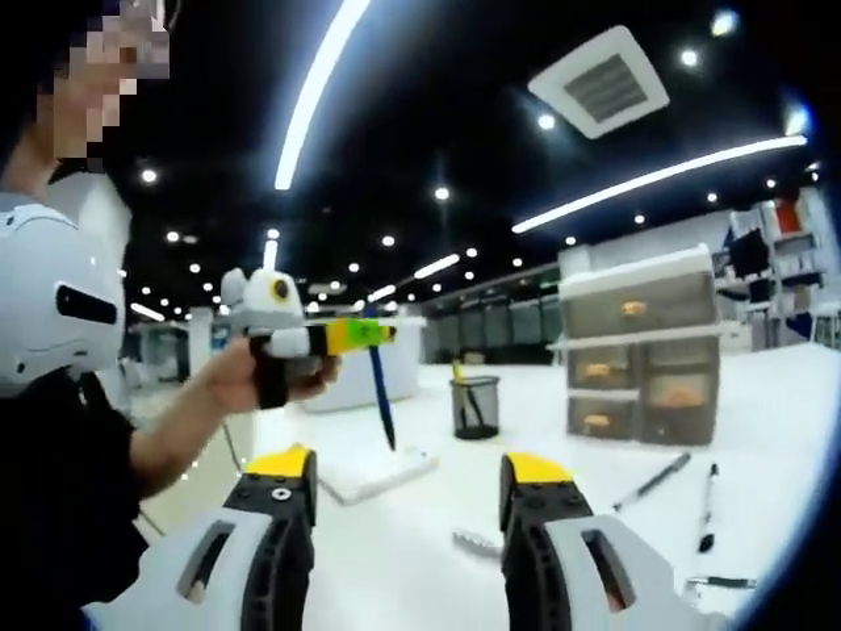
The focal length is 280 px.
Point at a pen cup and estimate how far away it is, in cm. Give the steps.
Position in the image: (475, 393)
Edge pixels: (452, 408), (497, 408)
Size in pixels = 497 - 452 = 45 px
Real size: about 7.3 cm
Depth = focal length * real size / size in pixels = 280 * 7.3 / 45 = 45.4 cm
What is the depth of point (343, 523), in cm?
20.8
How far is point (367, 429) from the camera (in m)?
0.538
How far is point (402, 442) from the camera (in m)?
0.445
